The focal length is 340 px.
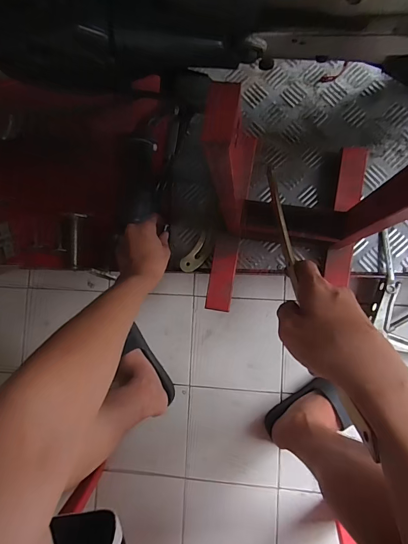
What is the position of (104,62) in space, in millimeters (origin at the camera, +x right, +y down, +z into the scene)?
(-94, -199, 326)

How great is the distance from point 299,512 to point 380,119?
0.767 m

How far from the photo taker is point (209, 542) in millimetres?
731

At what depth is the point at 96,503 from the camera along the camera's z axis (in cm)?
73.3

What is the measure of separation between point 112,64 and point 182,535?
2.829ft

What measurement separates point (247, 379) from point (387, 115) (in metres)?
0.553

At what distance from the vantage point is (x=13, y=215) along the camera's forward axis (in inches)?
24.74

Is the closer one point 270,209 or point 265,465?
point 270,209

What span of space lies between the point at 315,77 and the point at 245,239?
0.298 metres

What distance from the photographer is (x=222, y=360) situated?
747 millimetres

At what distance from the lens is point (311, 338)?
0.805ft

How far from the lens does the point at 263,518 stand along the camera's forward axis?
0.723 meters

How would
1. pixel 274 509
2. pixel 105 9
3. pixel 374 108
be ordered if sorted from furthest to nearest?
pixel 274 509 > pixel 374 108 > pixel 105 9

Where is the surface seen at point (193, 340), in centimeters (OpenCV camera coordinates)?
(-2.3, 15.3, 76.0)

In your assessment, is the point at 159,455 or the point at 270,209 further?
the point at 159,455

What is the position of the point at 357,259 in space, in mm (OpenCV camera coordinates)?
(252, -21, 562)

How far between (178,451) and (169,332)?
0.257 metres

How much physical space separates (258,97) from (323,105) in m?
0.111

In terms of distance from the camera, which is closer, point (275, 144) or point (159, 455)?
point (275, 144)

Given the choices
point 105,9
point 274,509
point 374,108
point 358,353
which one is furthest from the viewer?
point 274,509

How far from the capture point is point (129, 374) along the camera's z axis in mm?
690

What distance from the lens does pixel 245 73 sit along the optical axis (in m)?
0.593

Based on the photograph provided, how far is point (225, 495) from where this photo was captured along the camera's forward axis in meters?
0.738
